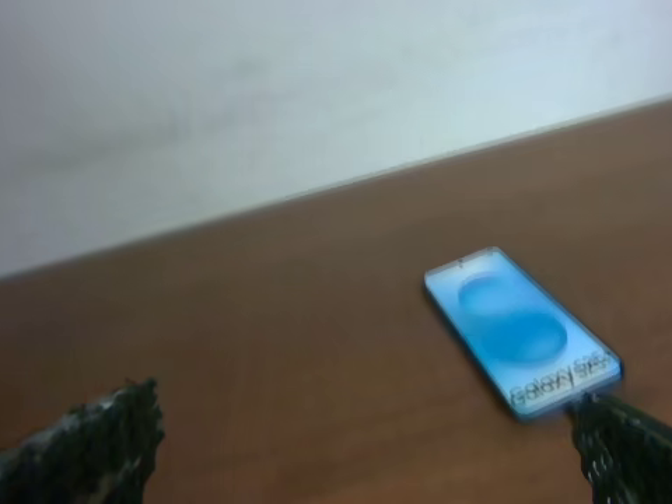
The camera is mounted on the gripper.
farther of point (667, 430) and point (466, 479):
point (466, 479)
